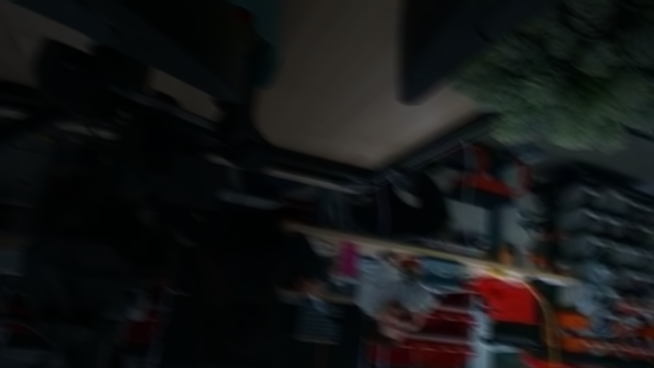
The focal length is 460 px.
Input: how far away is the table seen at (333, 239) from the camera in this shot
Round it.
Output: 8 ft.
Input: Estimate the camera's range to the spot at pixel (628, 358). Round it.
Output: 9 ft.
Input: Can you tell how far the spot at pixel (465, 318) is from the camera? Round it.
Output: 14 ft.
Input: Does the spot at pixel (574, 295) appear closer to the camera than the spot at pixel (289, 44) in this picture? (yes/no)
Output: No.
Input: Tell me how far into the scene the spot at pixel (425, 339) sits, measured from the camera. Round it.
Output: 14 ft.
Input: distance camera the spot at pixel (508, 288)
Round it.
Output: 10 ft.
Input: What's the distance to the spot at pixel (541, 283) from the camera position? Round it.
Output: 10 ft.
